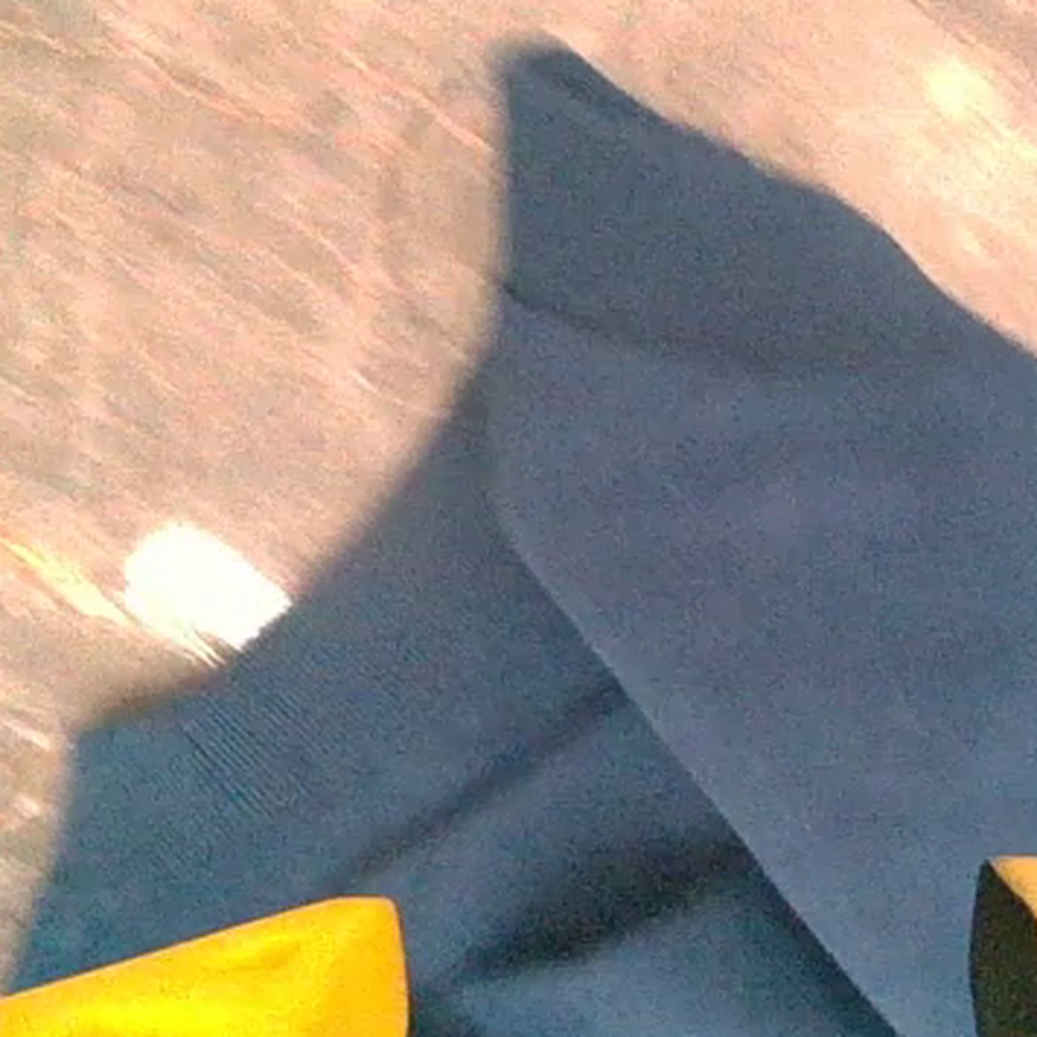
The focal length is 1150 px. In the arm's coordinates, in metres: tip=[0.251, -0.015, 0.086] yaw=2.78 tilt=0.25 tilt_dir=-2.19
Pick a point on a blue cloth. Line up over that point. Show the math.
Blue cloth: at (779, 601)
Spot straight below the gripper: (657, 651)
Offset right in the image: about 0.016 m
Offset up in the image: about 0.007 m
Image right, in the arm's axes = (cos(yaw), sin(yaw)) = (cos(2.78), sin(2.78)) = (-0.935, 0.354)
Image up, in the arm's axes = (-sin(yaw), cos(yaw)) = (-0.354, -0.935)
Move = offset right * image right + offset up * image up = 0.016 * (-0.935, 0.354) + 0.007 * (-0.354, -0.935) = (-0.017, -0.001) m
Goal = tip + move = (0.251, -0.015) + (-0.017, -0.001) = (0.234, -0.016) m
Length of the move = sqrt((-0.017)^2 + (-0.001)^2) = 0.017 m
Already lined up (within 0.02 m)? 0.017 < 0.02, so yes
